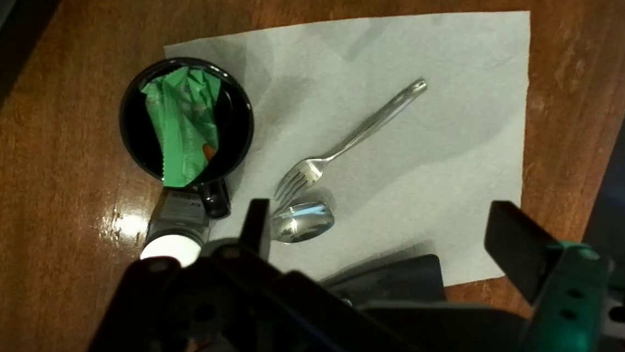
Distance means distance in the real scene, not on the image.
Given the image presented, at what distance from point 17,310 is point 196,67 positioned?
0.274 m

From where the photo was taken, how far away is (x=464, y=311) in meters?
0.096

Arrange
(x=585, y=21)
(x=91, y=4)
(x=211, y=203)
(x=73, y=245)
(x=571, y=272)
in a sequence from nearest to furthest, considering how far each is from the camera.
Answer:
(x=571, y=272) < (x=211, y=203) < (x=91, y=4) < (x=73, y=245) < (x=585, y=21)

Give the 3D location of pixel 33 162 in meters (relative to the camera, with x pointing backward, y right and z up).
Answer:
(-0.321, -0.226, 0.011)

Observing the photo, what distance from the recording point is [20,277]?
34.0 cm

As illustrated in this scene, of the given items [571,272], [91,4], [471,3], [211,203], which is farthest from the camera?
[471,3]

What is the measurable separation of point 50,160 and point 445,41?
1.186ft

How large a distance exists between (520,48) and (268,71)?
251 millimetres

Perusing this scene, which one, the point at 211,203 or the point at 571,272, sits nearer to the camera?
the point at 571,272

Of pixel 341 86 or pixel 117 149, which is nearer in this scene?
pixel 117 149

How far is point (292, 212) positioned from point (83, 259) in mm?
188

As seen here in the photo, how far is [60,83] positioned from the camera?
0.312m

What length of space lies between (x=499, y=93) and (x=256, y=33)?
0.814ft

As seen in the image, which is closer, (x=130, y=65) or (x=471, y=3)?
(x=130, y=65)

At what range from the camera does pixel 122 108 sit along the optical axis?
0.239 meters

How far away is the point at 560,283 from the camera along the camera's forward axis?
0.097 m

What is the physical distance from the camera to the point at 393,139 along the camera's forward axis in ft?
1.283

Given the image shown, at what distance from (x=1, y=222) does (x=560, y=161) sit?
54.4 cm

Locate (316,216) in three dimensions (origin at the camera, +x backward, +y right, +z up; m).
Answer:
(-0.366, 0.004, -0.037)

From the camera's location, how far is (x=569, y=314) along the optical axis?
86mm

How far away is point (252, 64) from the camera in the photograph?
1.117 ft

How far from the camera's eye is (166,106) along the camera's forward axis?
25.0cm

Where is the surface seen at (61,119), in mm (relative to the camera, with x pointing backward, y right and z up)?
(-318, -202, 46)
